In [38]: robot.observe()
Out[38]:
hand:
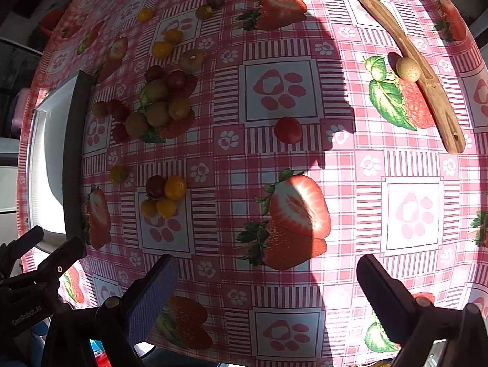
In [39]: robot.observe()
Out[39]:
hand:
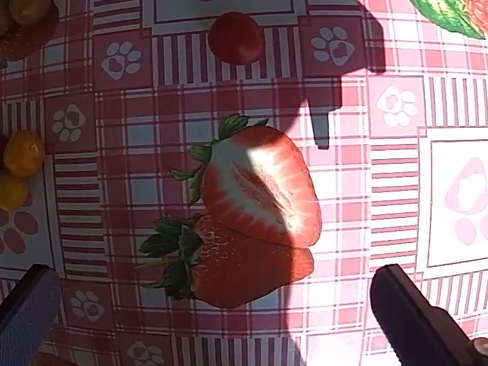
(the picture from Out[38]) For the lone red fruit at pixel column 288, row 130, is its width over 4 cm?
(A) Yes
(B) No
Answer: B
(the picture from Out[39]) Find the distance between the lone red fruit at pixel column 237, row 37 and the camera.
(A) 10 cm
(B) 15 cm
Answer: B
